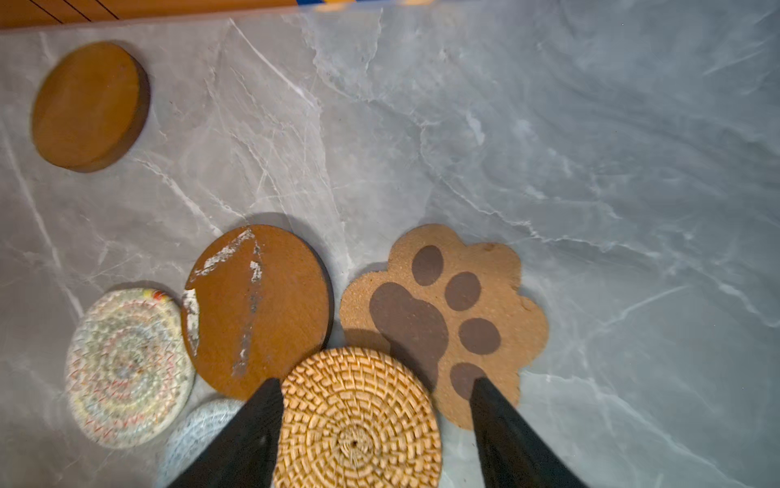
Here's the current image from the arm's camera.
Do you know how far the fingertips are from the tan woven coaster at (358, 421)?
3.7 inches
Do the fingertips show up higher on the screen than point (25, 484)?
yes
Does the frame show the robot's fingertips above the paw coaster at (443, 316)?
no
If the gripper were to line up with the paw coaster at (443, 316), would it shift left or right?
right
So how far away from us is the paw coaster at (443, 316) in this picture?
6.8 inches
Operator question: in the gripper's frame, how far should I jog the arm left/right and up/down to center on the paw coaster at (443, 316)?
right 1.6 inches and down 1.3 inches
